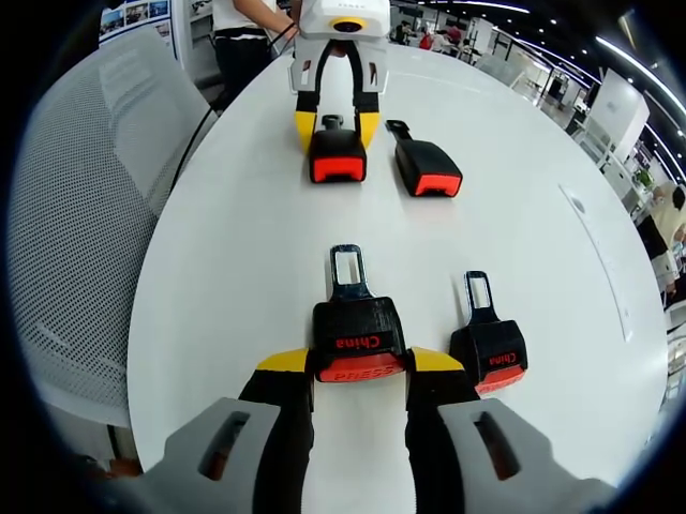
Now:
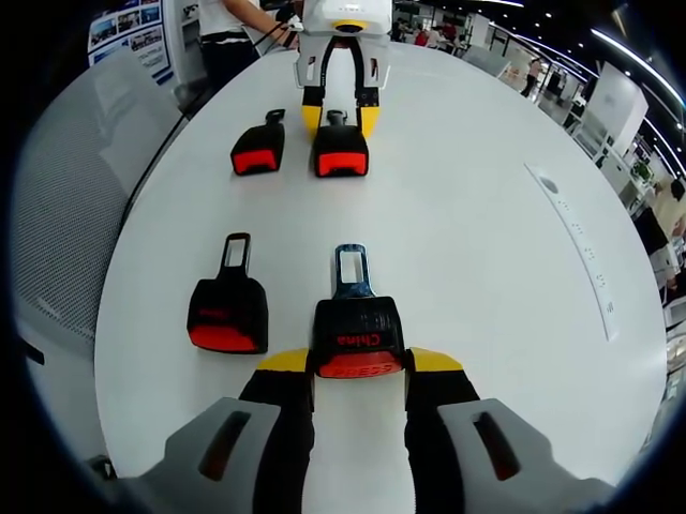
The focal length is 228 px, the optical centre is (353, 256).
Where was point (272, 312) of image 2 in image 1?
hidden
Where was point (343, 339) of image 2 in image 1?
moved
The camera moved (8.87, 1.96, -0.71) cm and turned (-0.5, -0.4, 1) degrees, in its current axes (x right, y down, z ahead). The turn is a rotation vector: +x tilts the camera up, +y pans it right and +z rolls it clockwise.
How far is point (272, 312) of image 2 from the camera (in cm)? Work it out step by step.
Match in image 1: hidden, so can't triangulate
Depth ≈ 14.5 cm
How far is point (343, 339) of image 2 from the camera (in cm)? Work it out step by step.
Match in image 1: it moved, so can't triangulate
Depth ≈ 11.7 cm
